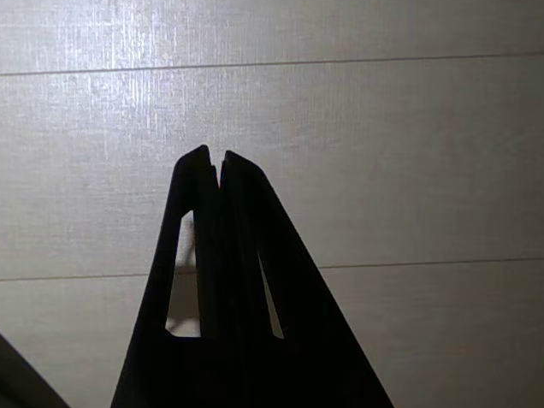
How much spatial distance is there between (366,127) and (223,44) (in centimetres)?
15.7

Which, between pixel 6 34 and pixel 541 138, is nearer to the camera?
pixel 6 34

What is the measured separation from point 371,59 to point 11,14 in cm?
34.0

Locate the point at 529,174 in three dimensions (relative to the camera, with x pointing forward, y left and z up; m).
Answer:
(0.582, -0.244, 0.030)

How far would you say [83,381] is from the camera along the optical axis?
1.737ft

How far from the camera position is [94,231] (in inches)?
20.19

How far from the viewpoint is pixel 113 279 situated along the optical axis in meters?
0.522

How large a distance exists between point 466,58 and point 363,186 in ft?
0.503

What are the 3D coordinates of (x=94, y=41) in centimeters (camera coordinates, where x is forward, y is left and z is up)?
(48.9, 16.5, 15.2)

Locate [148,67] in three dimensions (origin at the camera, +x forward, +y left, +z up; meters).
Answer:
(0.502, 0.116, 0.129)

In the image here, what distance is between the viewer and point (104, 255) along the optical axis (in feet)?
1.698

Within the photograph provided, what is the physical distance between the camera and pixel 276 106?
0.528 metres

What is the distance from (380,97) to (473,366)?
0.287 meters

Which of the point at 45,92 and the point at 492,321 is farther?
the point at 492,321

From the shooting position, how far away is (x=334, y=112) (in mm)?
538

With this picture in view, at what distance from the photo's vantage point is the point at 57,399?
0.528 metres

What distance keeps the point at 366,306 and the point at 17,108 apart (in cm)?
39.0

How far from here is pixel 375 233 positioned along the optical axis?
0.562 metres

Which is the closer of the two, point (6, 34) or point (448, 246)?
point (6, 34)

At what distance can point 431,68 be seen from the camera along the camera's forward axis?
21.60 inches

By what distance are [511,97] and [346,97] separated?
0.158m
